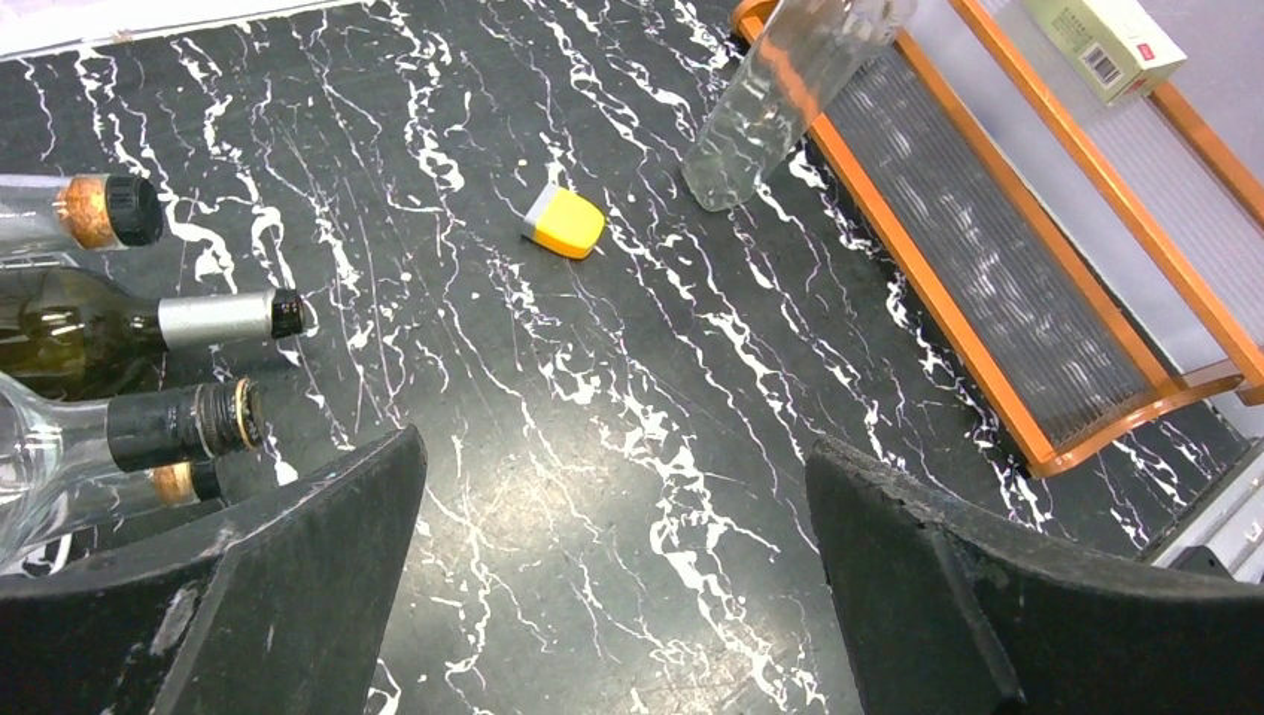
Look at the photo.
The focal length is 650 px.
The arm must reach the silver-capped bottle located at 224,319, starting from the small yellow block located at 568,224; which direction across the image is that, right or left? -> left
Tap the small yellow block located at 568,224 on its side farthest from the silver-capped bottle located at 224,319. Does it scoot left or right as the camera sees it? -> left
